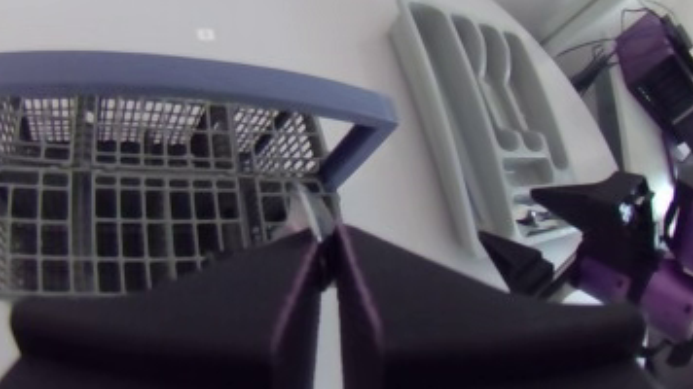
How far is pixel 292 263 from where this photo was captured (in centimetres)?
7.6

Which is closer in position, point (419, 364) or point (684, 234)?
point (419, 364)

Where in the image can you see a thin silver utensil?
(306, 211)

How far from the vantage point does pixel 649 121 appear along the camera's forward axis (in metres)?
1.139

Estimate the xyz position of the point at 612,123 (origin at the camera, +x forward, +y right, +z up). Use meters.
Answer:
(1.103, 0.773, 0.176)

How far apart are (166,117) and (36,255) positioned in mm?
118

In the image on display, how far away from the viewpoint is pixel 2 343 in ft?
0.787

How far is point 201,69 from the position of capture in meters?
0.162

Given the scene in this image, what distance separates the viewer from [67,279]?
19.0cm

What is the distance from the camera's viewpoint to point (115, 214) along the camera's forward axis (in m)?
0.217

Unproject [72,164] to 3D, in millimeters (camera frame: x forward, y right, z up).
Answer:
(210, -151, 12)

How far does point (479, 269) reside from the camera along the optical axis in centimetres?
50.9

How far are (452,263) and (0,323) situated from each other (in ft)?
1.460

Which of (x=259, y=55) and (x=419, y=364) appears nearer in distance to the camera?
(x=419, y=364)

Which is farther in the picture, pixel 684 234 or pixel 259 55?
pixel 259 55

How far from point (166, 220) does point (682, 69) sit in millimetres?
1388

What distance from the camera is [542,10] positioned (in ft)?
3.968

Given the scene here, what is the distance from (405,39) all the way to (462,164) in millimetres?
180

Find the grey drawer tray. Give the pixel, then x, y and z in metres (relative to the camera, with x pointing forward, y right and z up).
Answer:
(474,98), at (0.558, 0.170, 0.124)
